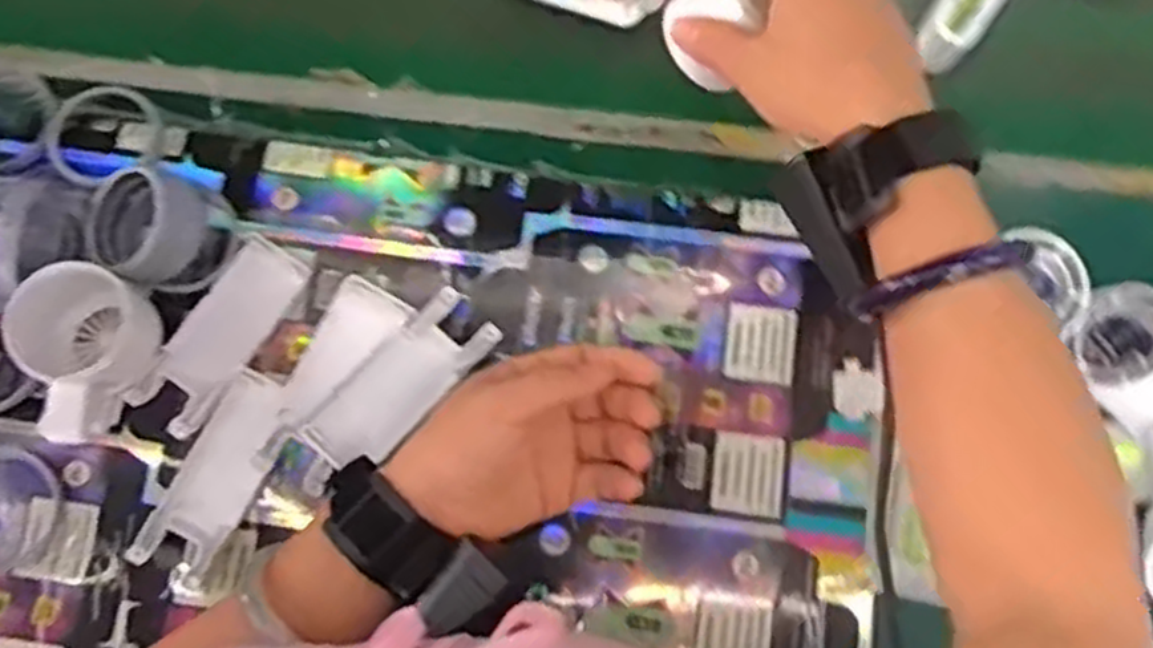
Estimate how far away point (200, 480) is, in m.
0.48
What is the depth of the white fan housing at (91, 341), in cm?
49.5
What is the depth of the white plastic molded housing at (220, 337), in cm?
51.1
